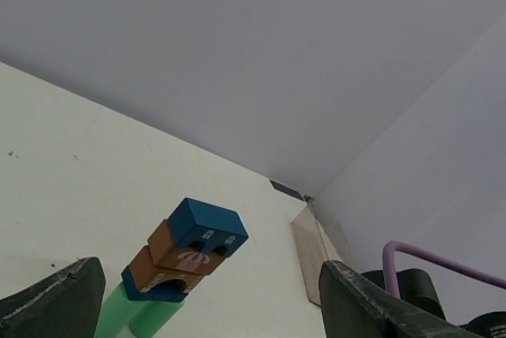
Is 50 centimetres more than the distance from the fingertips to the blue block at <207, 230>?
Answer: Yes.
How far ahead of the fingertips, along the gripper's axis, is the brown arch at <167, 270>? Give it in centimeters. Reply in plain English.
Answer: The approach depth from the fingertips to the brown arch at <167, 270> is about 12.1 centimetres.
Identify whether the brown arch at <167, 270> is left or right of the gripper in the image. Reply in plain English.
Answer: Relative to the end effector, the brown arch at <167, 270> falls on the left.
